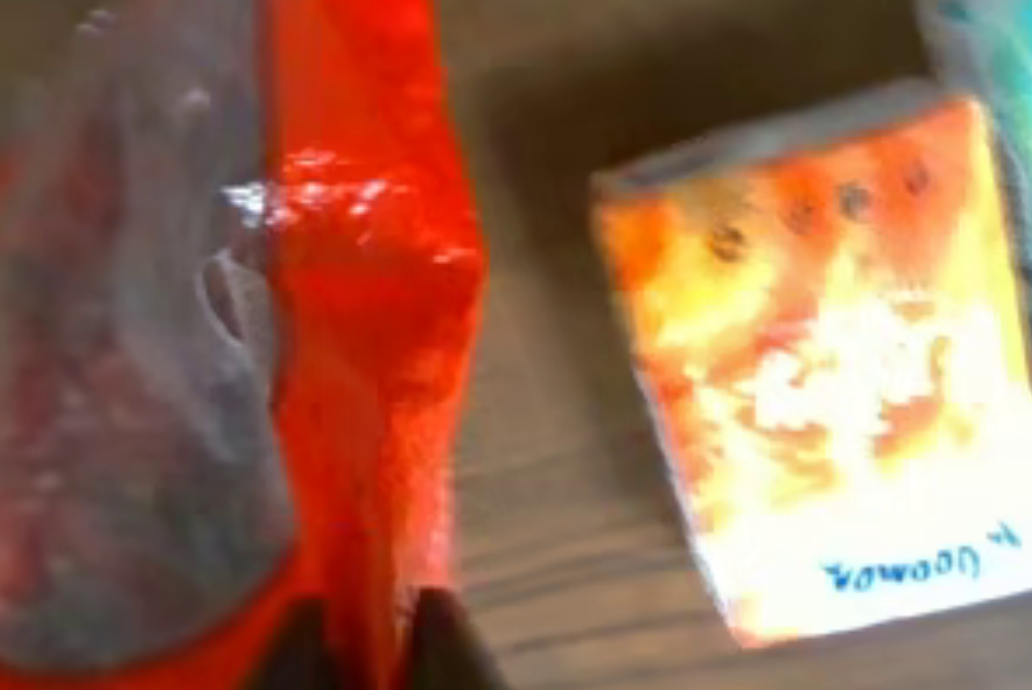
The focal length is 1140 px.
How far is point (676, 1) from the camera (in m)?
0.176
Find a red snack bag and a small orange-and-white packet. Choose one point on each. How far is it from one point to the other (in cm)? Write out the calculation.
Red snack bag: pixel (225, 264), depth ≈ 14.1 cm
Small orange-and-white packet: pixel (802, 236), depth ≈ 15.2 cm
Gap in the image plane ≈ 7.6 cm
Depth gap = 15.2 − 14.1 = 1.1 cm
Straight-line distance = √(gap in the image plane² + depth gap²) = √(7.6² + 1.1²) = 7.7 cm
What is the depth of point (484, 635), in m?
0.211
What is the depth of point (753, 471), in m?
0.163
